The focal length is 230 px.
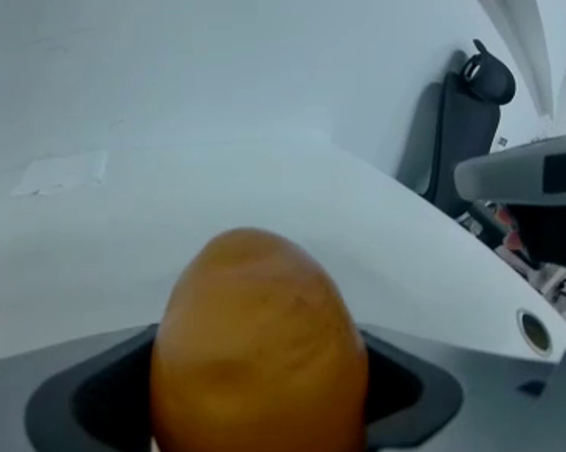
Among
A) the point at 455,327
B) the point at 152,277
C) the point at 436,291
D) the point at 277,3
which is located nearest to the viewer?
the point at 152,277

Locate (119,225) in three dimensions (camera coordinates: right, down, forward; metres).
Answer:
(-0.161, 0.001, 0.199)

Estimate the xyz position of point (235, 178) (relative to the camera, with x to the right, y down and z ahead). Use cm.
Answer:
(-6.4, -6.4, 30.8)

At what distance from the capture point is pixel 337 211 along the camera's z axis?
0.967ft

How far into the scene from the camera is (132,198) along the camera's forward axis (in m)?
0.232

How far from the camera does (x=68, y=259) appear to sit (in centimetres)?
15.4

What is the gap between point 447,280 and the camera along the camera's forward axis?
237 mm

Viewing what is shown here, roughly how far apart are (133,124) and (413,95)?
0.716 metres

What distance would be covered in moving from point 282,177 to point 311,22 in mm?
303

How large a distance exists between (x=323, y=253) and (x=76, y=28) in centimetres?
43.3

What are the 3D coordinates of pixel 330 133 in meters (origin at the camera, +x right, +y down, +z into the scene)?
(0.114, -0.216, 0.526)

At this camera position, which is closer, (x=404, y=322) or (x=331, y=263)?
(x=404, y=322)

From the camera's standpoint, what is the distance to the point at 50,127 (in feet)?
0.775

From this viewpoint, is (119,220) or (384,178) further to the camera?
(384,178)

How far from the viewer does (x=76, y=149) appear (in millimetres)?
279

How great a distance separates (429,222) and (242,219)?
0.274 meters

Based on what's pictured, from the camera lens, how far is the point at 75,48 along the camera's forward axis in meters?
0.196

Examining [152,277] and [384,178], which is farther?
[384,178]

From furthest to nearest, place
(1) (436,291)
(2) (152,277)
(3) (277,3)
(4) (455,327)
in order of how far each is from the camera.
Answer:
(3) (277,3) > (1) (436,291) > (4) (455,327) > (2) (152,277)

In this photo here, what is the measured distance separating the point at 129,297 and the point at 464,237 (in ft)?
1.384

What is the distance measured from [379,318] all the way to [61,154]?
482 millimetres

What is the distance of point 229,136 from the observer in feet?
1.343

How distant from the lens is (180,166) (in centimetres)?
30.7
